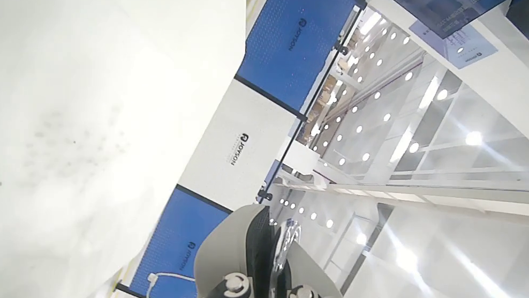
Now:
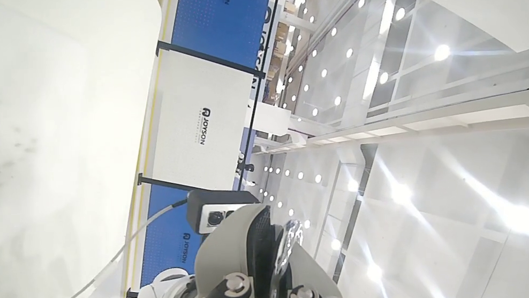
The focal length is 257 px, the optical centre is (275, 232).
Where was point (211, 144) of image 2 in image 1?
[240, 167]
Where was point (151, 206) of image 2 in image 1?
[167, 208]
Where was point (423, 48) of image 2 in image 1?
[457, 130]
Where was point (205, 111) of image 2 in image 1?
[244, 136]
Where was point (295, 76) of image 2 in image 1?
[331, 125]
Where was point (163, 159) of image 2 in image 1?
[193, 169]
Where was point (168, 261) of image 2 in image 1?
[167, 265]
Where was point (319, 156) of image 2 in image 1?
[336, 203]
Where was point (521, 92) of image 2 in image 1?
out of view
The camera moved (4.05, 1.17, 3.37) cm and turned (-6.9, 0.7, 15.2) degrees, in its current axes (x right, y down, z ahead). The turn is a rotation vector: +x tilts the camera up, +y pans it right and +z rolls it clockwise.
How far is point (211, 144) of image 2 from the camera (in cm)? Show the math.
Same point in image 1: (240, 167)
Lens distortion: small
Corrected for the turn = (240, 167) rotated by (6.9, -0.7, -15.2) degrees = (215, 146)
Disparity in x = 215 - 211 = 4 px, too small to triangulate
Estimated depth ~ 279.2 cm
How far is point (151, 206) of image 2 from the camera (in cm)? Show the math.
Same point in image 1: (167, 208)
Lens distortion: small
Corrected for the turn = (167, 208) rotated by (6.9, -0.7, -15.2) degrees = (155, 207)
Disparity in x = 155 - 151 = 4 px, too small to triangulate
Estimated depth ~ 297.2 cm
